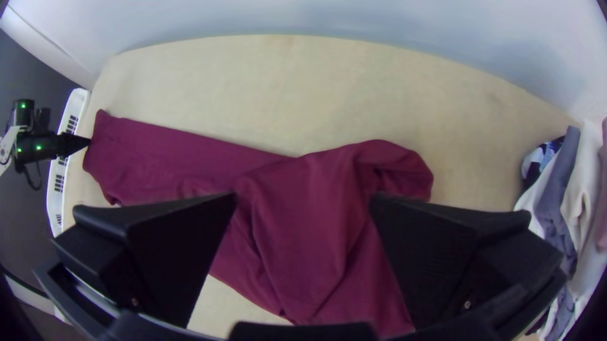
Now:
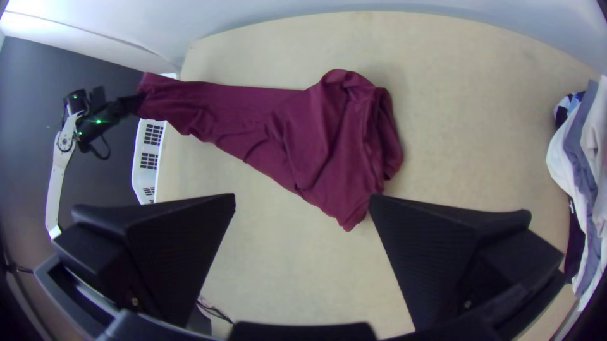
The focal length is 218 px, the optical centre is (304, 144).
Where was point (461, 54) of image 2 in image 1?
[409, 97]
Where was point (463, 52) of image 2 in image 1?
[413, 94]
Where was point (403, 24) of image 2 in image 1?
[334, 54]
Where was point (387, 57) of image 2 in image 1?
[305, 97]
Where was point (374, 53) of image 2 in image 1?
[288, 91]
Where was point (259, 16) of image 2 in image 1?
[173, 35]
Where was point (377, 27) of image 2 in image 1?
[298, 57]
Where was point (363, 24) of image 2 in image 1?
[282, 53]
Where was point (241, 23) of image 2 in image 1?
[156, 41]
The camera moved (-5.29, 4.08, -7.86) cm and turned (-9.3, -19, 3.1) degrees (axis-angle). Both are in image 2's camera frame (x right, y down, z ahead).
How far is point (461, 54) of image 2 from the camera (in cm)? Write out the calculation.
Match in image 1: (409, 97)
Lens distortion: too large to triangulate
Depth by eye ≈ 23.9 cm
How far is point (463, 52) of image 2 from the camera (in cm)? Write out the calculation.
Match in image 1: (413, 94)
Lens distortion: too large to triangulate
Depth by eye ≈ 23.7 cm
